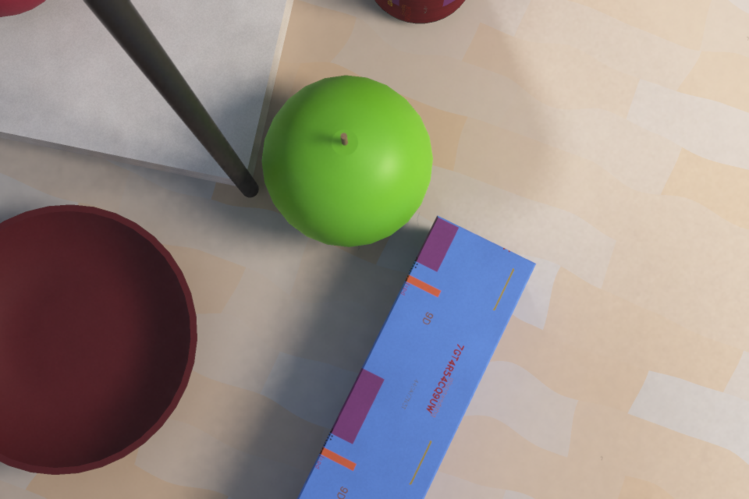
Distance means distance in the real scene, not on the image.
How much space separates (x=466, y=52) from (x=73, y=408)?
25.0cm

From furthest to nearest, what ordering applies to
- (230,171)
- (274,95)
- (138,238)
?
(274,95) > (138,238) > (230,171)

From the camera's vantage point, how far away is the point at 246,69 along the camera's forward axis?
39.7 cm

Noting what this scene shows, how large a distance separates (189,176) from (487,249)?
148 millimetres

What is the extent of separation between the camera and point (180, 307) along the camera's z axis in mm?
382

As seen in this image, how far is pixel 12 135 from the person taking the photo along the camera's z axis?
0.396 metres

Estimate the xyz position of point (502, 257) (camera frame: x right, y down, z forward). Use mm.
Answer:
(54, 4, 363)

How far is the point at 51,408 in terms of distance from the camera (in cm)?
38.9

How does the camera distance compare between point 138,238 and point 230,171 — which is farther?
point 138,238

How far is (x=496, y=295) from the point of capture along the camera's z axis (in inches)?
14.22

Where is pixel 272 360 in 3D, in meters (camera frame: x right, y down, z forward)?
(-0.048, 0.052, 0.397)

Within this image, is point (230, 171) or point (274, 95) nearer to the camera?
point (230, 171)

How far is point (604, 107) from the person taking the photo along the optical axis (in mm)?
412

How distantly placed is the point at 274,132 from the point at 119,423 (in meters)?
0.149

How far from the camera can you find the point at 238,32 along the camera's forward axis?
0.399 metres

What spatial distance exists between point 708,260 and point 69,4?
32.5 centimetres

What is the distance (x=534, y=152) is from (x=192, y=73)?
0.166 meters

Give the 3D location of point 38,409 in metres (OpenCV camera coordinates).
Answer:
(-0.153, 0.073, 0.388)

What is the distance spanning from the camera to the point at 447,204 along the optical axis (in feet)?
1.331

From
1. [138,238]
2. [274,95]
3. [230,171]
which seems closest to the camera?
[230,171]

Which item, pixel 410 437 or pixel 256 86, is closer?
pixel 410 437

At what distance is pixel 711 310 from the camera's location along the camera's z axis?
1.310ft

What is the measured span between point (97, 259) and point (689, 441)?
28.7 centimetres
